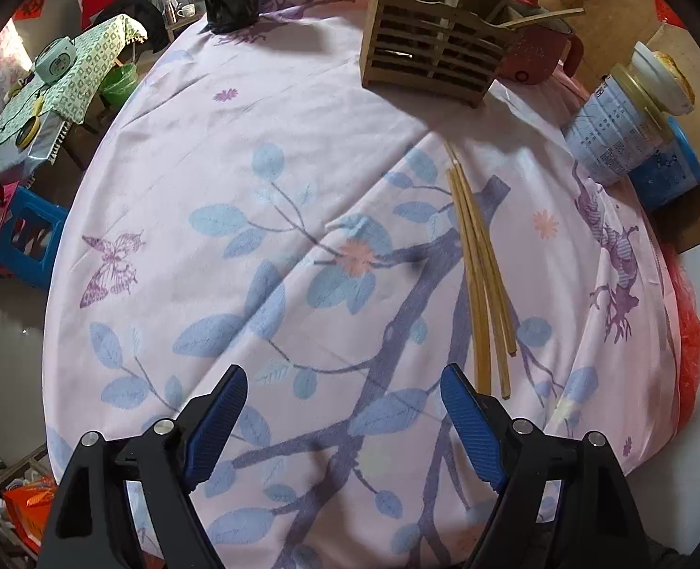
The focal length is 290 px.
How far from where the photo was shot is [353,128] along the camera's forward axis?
23.4cm

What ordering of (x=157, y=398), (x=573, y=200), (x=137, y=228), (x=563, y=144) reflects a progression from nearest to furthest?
(x=157, y=398) < (x=137, y=228) < (x=573, y=200) < (x=563, y=144)

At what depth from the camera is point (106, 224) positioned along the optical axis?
17.4 centimetres

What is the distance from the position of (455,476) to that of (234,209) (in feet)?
0.84

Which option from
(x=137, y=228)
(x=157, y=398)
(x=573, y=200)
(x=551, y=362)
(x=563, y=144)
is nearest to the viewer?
(x=157, y=398)

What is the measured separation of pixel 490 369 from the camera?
0.19m

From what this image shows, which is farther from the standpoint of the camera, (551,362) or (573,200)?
(573,200)

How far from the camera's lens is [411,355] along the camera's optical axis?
18.7 centimetres

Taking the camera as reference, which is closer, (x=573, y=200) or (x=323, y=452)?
(x=323, y=452)

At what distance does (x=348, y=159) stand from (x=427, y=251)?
0.324 feet

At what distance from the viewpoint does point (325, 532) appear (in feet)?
0.47

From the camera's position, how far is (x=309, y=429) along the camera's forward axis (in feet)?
0.54

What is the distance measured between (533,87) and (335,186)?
401mm

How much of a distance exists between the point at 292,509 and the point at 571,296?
301 millimetres

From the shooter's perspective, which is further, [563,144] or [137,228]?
[563,144]

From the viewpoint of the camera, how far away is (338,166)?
8.65 inches

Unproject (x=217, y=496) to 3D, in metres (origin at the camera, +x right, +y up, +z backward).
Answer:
(-0.089, -0.142, -0.140)

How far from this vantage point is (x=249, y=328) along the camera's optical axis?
0.18 meters

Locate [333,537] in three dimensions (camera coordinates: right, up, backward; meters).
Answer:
(-0.011, -0.174, -0.141)

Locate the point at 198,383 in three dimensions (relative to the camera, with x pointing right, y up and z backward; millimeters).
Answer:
(-99, -64, -161)

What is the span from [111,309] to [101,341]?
0.086ft

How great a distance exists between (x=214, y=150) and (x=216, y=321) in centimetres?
14.6

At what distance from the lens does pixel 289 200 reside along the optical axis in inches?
8.06
